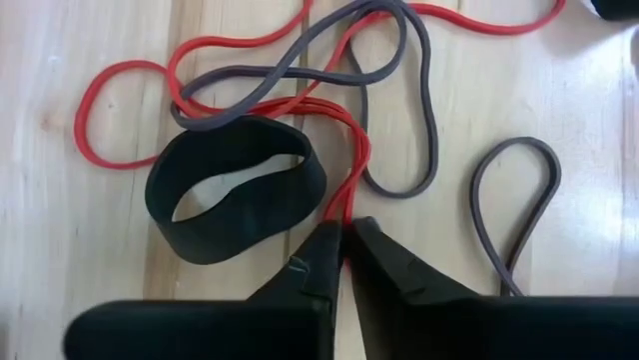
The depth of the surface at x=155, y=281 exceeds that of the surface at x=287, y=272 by 33 mm.
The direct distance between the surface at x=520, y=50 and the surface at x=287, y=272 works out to 112 mm.
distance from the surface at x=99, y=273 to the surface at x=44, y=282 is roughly 16 mm
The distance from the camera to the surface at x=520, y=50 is 114 mm.
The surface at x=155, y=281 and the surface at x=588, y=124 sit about 158 mm from each other.
